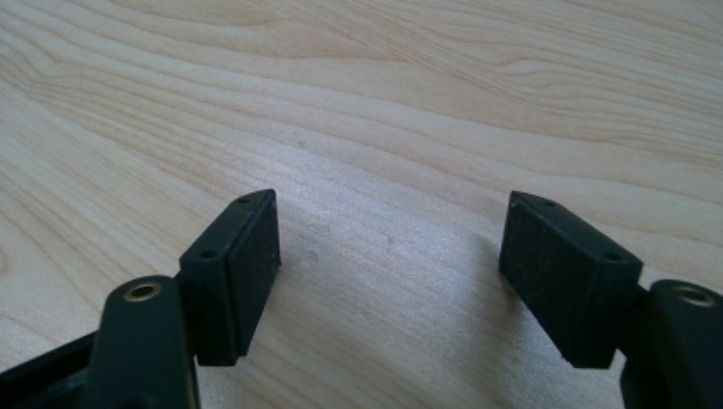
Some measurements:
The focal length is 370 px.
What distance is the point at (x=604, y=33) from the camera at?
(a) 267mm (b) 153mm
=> b
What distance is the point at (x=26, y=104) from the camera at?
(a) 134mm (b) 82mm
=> a
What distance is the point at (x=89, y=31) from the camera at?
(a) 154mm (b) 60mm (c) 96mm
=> a
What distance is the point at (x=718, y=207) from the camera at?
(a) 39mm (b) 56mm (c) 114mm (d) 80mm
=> c
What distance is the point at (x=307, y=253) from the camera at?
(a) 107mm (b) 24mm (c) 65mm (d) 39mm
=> a
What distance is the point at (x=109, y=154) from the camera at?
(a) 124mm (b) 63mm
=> a
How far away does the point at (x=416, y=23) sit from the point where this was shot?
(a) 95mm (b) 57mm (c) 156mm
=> c
